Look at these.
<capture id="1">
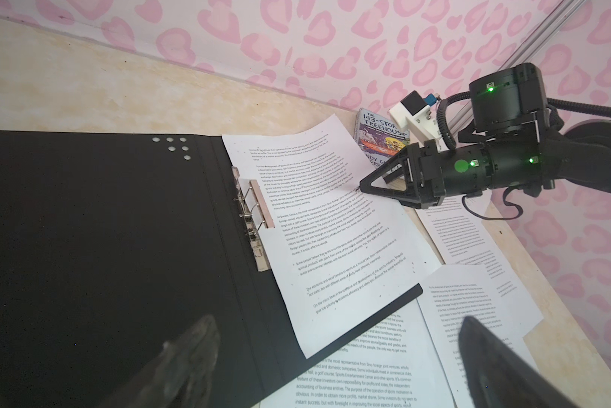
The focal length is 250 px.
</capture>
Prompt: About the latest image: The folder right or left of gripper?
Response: left

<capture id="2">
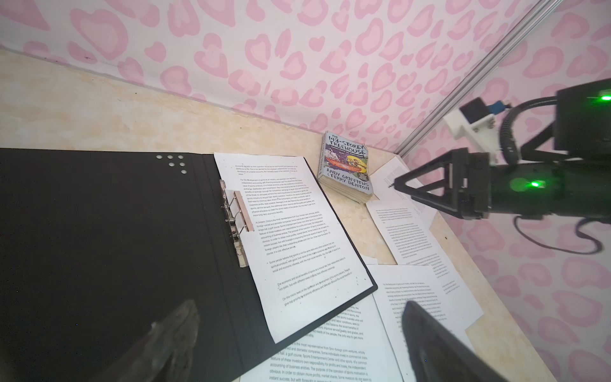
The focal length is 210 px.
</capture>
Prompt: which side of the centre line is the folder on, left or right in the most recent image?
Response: left

